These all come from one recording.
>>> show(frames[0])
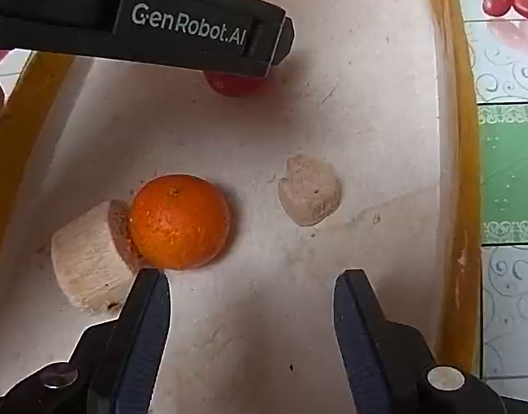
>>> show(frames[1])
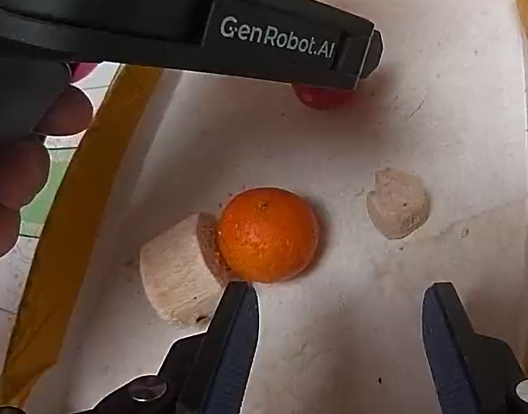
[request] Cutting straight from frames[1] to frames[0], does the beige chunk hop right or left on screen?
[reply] left
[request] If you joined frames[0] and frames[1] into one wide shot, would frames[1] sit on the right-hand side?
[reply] no
